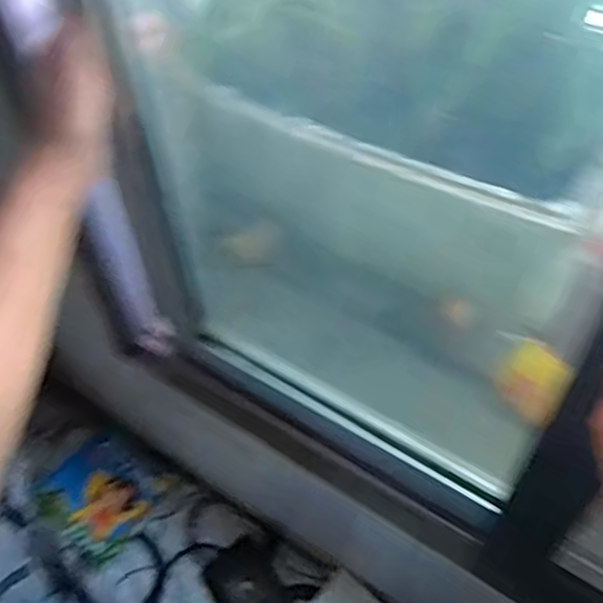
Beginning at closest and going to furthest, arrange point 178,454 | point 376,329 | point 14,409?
1. point 14,409
2. point 376,329
3. point 178,454

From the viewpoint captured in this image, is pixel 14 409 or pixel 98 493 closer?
pixel 14 409

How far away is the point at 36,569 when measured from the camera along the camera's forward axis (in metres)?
0.89

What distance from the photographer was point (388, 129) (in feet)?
2.42

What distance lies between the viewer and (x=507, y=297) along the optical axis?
698 millimetres

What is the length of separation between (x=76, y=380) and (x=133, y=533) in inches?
8.08

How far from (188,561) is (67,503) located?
0.17 meters

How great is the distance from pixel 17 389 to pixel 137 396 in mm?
494

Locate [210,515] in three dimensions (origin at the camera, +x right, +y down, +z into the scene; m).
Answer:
(-0.120, 0.273, 0.920)

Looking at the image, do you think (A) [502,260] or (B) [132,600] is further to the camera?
(B) [132,600]

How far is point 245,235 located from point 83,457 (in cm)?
38.6

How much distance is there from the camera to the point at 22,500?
2.898 feet

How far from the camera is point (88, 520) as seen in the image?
0.90m

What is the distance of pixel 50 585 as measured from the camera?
0.90 metres

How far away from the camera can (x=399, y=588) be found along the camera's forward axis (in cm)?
84.6

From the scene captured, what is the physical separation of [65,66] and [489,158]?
0.49 metres

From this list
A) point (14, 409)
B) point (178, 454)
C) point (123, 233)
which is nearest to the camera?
point (14, 409)

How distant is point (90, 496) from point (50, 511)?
2.00 inches

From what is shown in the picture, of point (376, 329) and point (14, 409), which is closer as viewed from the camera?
point (14, 409)

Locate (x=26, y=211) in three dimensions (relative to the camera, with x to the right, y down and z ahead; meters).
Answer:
(-0.162, -0.054, 0.392)

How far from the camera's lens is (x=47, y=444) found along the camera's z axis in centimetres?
94.6

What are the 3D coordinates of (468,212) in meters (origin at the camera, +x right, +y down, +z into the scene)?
(0.173, -0.095, 0.697)

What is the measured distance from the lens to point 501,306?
27.75 inches
